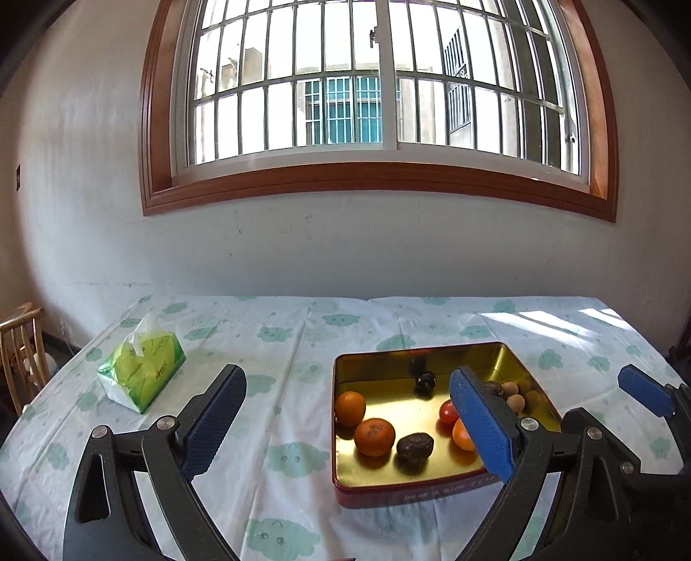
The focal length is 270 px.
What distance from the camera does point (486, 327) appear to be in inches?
17.39

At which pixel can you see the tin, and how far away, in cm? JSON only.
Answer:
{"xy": [410, 490], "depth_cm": 16.5}

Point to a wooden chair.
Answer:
(22, 345)

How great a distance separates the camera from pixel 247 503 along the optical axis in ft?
0.582

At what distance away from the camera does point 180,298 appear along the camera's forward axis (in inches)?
22.74

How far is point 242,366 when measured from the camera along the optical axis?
368mm

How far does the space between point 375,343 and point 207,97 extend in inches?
40.06

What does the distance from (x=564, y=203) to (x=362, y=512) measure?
2.686ft

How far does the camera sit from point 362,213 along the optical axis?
61.7 cm

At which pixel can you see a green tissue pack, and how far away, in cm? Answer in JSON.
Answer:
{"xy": [141, 371], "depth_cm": 27.1}

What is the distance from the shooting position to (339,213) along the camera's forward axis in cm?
62.2

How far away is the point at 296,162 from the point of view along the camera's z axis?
2.158 feet

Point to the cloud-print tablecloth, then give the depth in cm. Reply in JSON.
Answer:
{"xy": [281, 475], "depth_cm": 21.2}

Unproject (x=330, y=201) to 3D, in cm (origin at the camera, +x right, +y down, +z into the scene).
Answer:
(-4.0, -21.9, 61.1)

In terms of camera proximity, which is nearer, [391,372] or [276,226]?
[391,372]

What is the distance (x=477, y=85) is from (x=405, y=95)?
0.266m

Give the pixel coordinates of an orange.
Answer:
[463,434]

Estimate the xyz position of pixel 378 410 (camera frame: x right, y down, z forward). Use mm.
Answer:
(37, 141, 296)

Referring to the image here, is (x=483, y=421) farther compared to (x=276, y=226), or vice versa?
(x=276, y=226)

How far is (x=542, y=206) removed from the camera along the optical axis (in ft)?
1.796

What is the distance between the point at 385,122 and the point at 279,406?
0.691 metres

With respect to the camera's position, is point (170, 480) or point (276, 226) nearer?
point (170, 480)
